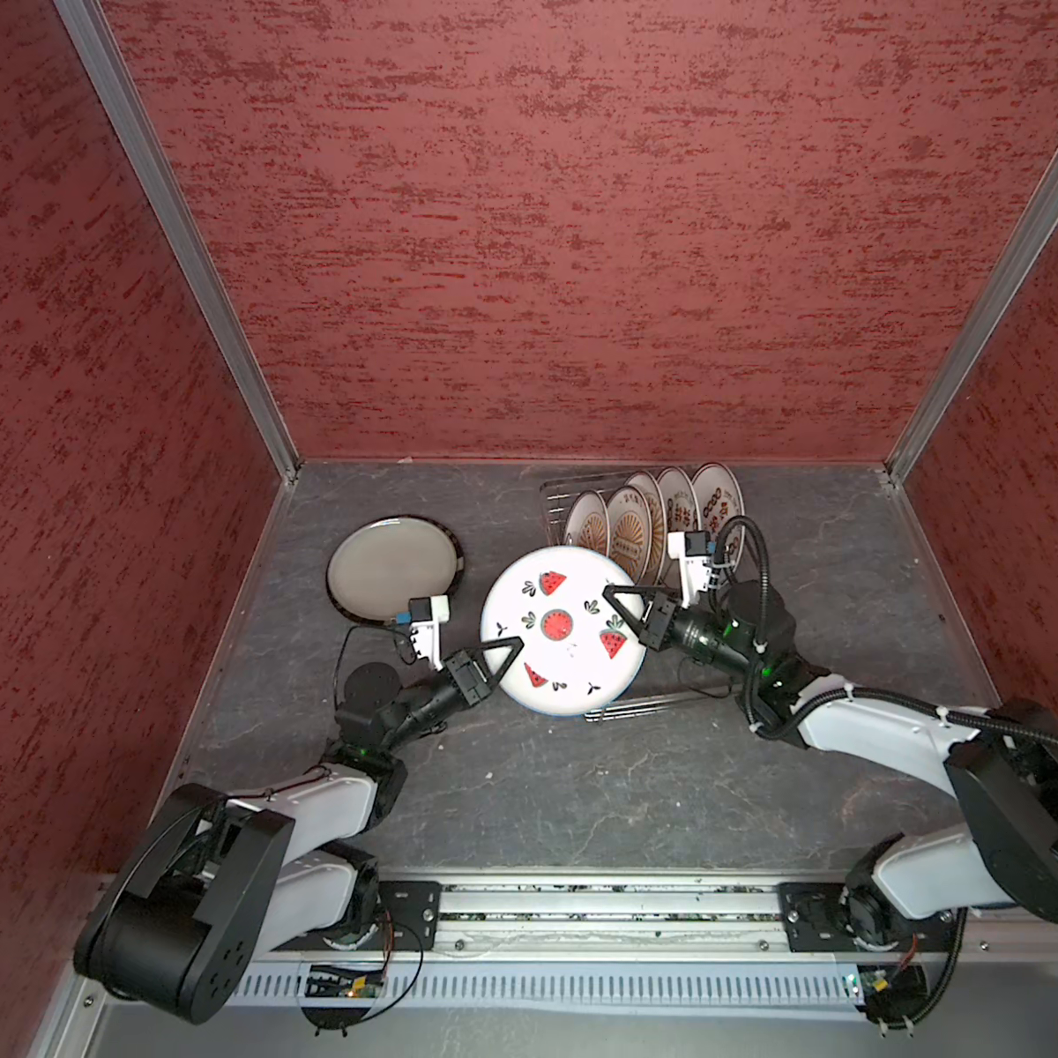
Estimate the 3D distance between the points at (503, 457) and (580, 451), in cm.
15.5
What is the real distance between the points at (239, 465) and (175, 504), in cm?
20.6
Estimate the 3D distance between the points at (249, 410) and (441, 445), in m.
0.344
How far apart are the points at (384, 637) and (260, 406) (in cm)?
50.0
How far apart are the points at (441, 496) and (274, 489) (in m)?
0.349
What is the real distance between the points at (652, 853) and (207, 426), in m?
0.902
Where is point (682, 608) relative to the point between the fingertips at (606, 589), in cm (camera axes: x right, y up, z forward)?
8.6, -1.7, -6.0
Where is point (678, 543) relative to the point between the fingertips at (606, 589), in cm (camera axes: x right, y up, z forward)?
8.3, 5.9, -4.7
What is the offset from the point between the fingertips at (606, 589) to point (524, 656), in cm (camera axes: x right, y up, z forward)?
-10.3, -8.2, -1.1
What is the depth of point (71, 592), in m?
0.724
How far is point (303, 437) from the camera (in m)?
1.245
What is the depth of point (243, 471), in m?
1.130
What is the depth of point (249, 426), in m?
1.157
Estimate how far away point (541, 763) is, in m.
0.874
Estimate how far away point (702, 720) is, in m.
0.918
